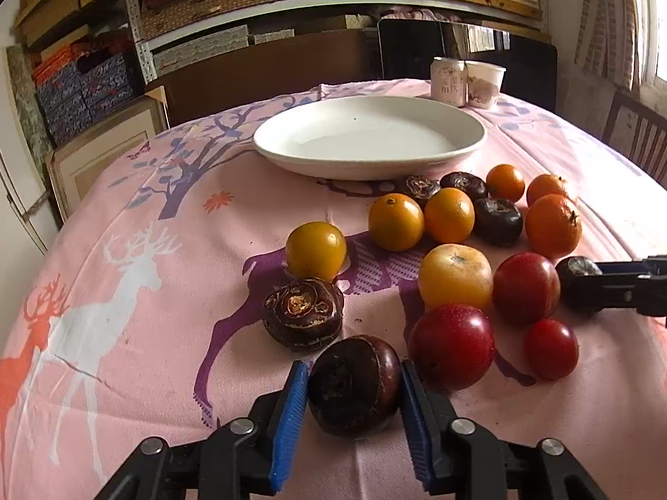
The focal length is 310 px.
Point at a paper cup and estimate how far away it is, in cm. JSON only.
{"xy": [485, 77], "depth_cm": 38.0}
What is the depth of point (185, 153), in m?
0.387
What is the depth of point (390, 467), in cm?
11.3
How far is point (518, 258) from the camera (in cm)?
14.0
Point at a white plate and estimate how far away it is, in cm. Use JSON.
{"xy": [354, 137], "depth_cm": 33.0}
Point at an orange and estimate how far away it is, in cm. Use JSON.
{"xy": [450, 218], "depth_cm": 18.4}
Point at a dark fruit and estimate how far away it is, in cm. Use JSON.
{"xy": [354, 379], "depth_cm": 10.7}
